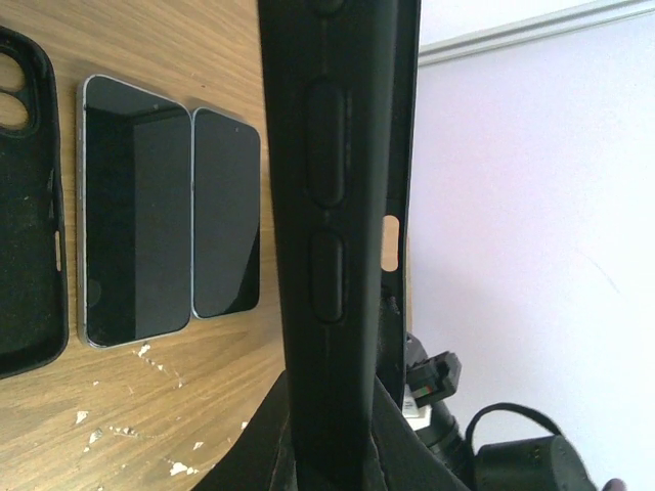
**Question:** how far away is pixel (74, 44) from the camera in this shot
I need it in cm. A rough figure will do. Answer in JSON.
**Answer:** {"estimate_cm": 21}

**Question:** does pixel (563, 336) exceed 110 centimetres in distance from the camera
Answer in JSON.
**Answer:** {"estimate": false}

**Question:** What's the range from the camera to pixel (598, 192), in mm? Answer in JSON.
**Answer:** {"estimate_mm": 621}

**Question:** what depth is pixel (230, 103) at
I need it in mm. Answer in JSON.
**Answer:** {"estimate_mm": 312}

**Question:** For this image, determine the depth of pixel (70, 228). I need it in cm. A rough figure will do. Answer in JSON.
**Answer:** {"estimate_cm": 20}

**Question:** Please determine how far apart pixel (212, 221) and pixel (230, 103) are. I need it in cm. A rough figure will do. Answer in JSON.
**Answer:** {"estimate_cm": 10}

